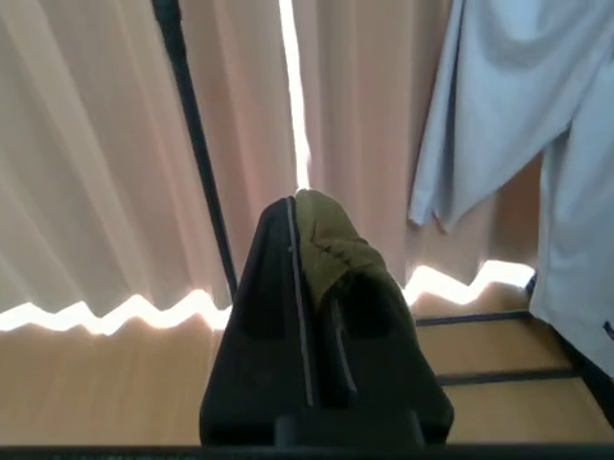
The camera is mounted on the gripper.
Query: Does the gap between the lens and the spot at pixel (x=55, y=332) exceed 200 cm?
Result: No.
